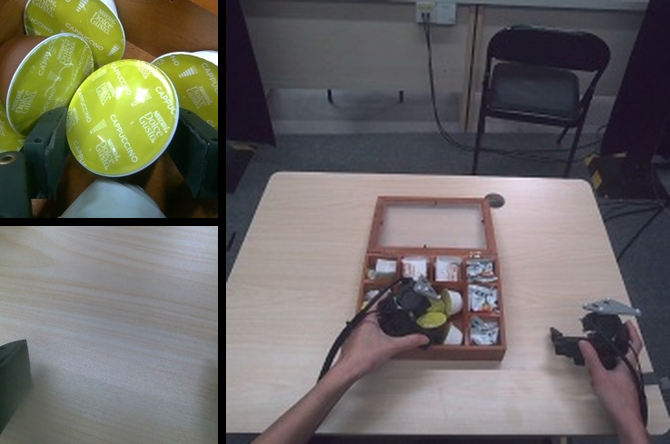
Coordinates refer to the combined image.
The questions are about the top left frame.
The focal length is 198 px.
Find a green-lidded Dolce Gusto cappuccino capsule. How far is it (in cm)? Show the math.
Location: (123, 116)
Opposite edges: (122, 60), (122, 175)
Span in pixels = 175 - 60 = 115 px
Real span: about 4.3 cm
Depth = focal length * real span / span in pixels = 198 * 4.3 / 115 = 7.4 cm
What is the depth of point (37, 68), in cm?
7.8
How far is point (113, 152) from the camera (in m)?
0.072
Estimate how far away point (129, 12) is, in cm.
11.0
